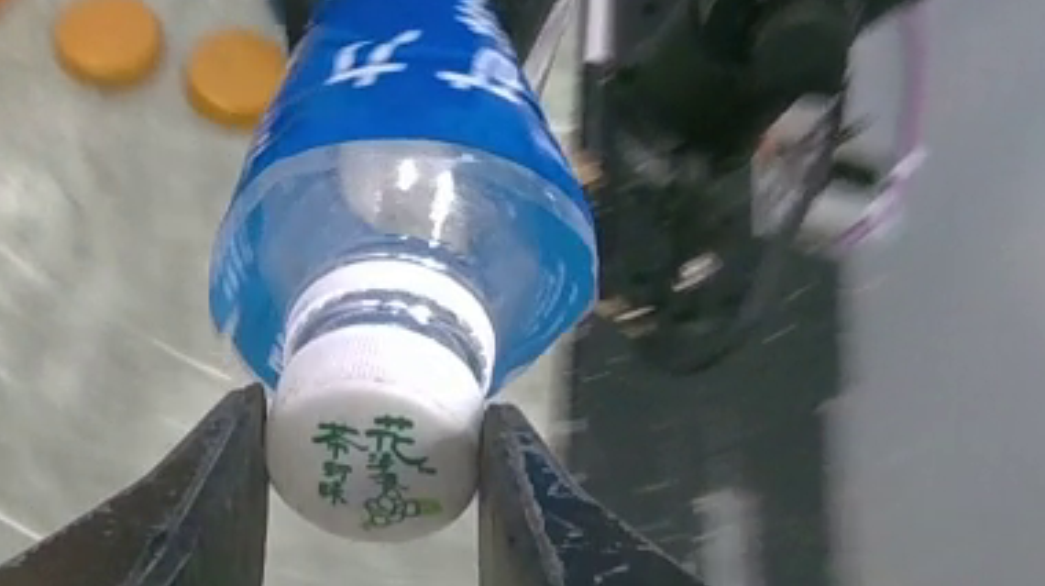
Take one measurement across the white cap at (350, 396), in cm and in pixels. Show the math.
True size ≈ 2.7 cm
Edge pixels: (278, 387), (483, 414)
Size in the image = √((483 − 278)² + (414 − 387)²) = 207 px
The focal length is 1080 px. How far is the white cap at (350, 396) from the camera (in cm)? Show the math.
Depth = focal length × true size / size in the image = 1080 × 2.7 / 207 = 14.1 cm
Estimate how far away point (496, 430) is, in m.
0.141
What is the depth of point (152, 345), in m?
0.371
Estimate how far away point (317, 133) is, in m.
0.159
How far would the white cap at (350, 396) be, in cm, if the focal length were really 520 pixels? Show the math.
Depth = focal length × true size / size in the image = 520 × 2.7 / 207 = 6.8 cm
